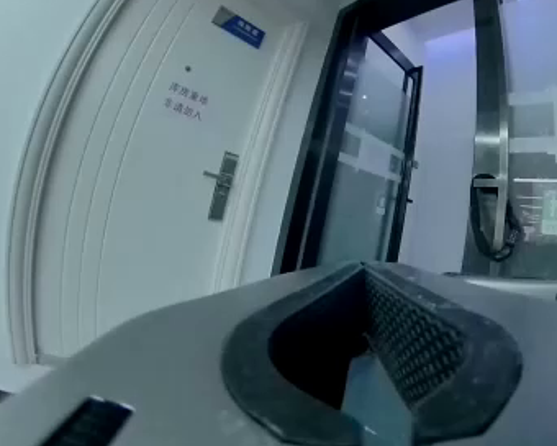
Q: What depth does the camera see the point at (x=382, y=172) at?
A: about 152.6 cm
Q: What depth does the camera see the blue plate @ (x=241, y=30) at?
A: about 105.9 cm
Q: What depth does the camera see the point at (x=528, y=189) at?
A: about 49.6 cm
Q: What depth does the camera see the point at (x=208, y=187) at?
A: about 118.2 cm
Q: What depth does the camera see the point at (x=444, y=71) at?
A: about 167.1 cm
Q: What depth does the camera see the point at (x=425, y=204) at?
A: about 187.6 cm
